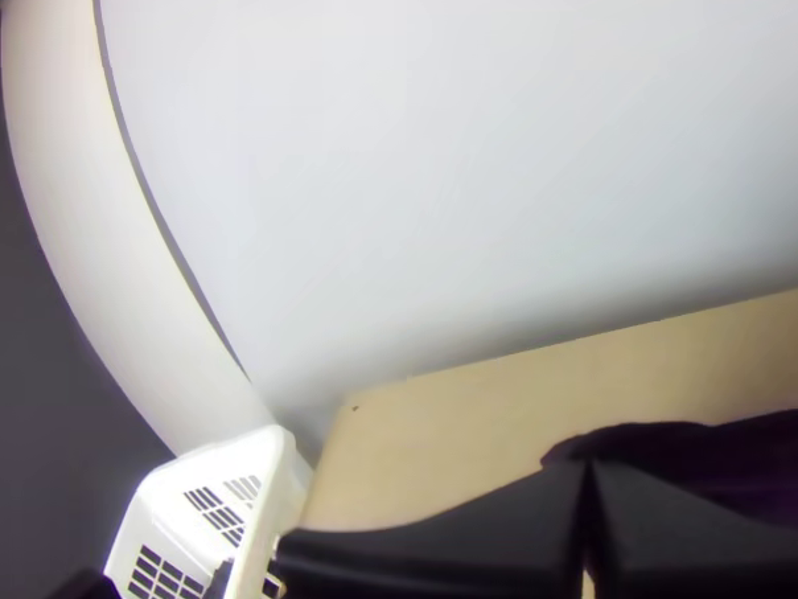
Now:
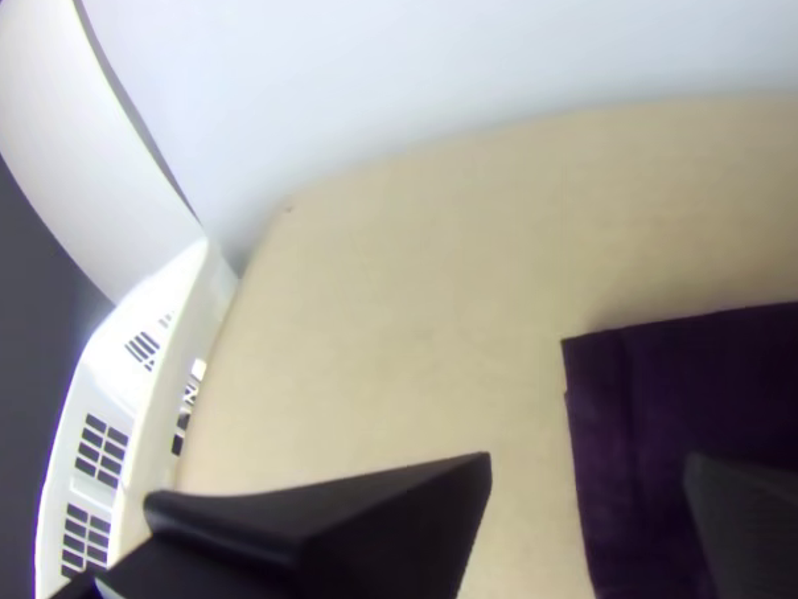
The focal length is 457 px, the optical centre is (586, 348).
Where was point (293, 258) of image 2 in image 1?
[368, 461]
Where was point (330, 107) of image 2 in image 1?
[379, 295]
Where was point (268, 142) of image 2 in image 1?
[320, 319]
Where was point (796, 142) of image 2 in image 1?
out of view
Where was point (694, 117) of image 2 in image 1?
[712, 332]
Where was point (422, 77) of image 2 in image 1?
[464, 274]
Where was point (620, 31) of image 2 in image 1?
[641, 227]
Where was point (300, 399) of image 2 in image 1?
hidden
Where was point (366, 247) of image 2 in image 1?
[439, 463]
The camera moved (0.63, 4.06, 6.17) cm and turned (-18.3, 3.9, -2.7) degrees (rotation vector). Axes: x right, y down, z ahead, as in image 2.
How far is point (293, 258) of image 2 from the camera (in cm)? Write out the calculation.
Same point in image 1: (368, 461)
Lens distortion: too large to triangulate
Depth ≈ 27.7 cm
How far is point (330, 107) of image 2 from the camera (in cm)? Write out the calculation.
Same point in image 1: (379, 295)
Lens distortion: too large to triangulate
Depth ≈ 46.4 cm
